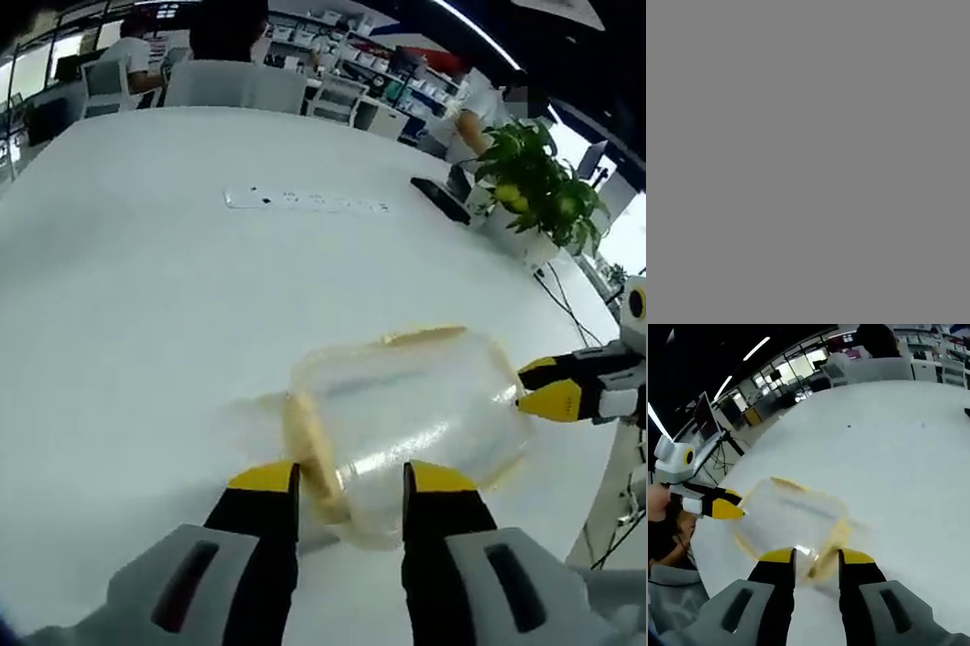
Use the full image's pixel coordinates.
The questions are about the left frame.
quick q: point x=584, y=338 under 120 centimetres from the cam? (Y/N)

Y

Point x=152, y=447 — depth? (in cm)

14.7 centimetres

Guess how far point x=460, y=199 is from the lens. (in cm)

65.9 centimetres

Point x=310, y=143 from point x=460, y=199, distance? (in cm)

42.4 centimetres

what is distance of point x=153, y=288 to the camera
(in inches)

8.6 inches

